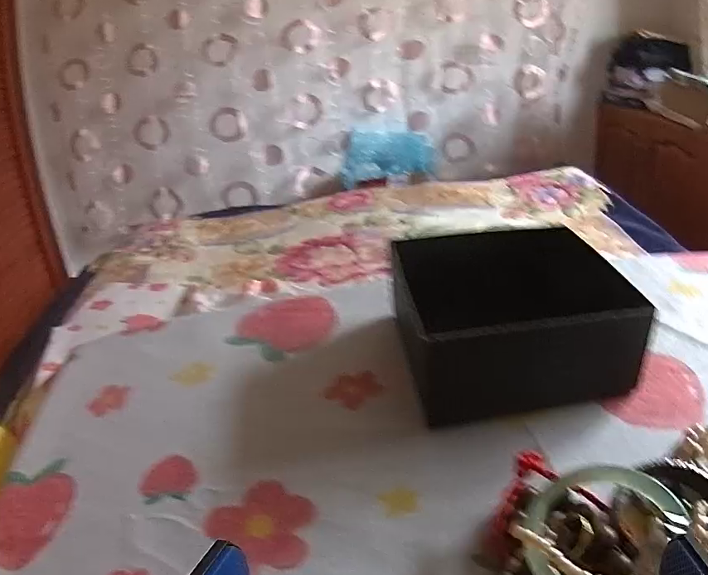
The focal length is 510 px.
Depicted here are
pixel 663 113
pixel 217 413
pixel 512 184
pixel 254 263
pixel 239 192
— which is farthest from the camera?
pixel 239 192

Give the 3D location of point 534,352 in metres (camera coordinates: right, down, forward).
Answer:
(0.086, 0.030, 0.233)

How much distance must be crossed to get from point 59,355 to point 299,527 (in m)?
0.75

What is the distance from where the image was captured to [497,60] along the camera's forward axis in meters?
1.94

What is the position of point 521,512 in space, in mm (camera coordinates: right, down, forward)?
(64, 87, 178)

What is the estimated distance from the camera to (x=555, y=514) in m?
0.17

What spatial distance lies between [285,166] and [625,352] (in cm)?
198.1

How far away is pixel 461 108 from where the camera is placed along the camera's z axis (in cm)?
203.8

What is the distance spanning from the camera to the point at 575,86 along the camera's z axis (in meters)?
2.01

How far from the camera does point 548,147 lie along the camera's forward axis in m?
2.11

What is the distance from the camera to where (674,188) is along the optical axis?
161.8 centimetres

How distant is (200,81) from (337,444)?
78.13 inches

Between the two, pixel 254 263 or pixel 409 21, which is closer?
pixel 254 263

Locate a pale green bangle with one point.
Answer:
(601, 540)

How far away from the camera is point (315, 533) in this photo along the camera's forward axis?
20.6 centimetres

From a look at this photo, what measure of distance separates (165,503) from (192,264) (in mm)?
1034

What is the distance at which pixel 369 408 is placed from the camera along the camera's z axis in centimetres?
27.7

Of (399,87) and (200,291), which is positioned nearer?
(200,291)
